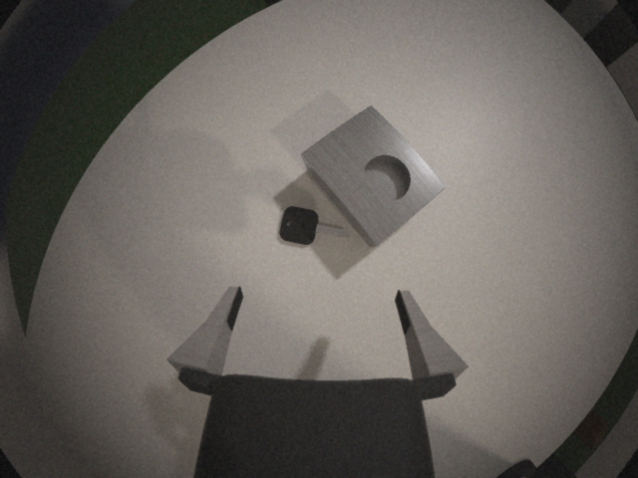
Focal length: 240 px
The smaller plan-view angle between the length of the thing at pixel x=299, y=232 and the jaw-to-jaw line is 10 deg.
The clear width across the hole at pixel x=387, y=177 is 1.2 inches.
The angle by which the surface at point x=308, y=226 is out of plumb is 90 deg.
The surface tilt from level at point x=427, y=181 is 0 deg.
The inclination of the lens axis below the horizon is 84 deg.
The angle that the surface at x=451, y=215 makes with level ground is 0 deg.
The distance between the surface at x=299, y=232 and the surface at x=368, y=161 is 2.8 inches.
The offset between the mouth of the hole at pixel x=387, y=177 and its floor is 0.4 inches.
